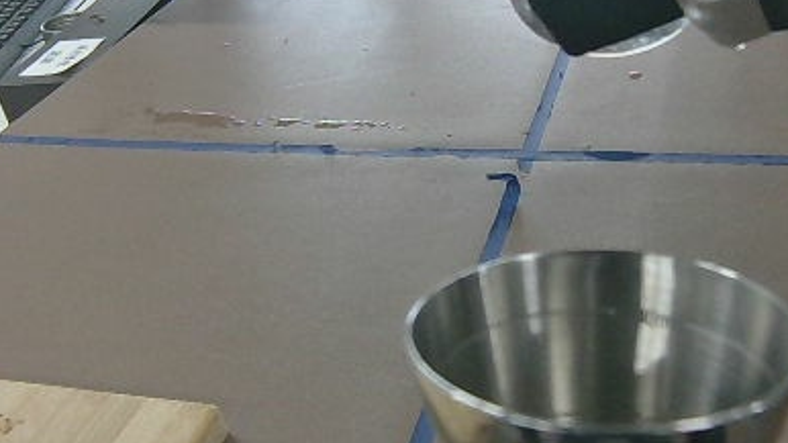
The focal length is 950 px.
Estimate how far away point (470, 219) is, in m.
0.545
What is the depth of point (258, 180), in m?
0.604
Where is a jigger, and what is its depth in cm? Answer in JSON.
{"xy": [621, 435], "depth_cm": 15.4}
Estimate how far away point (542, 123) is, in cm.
63.5
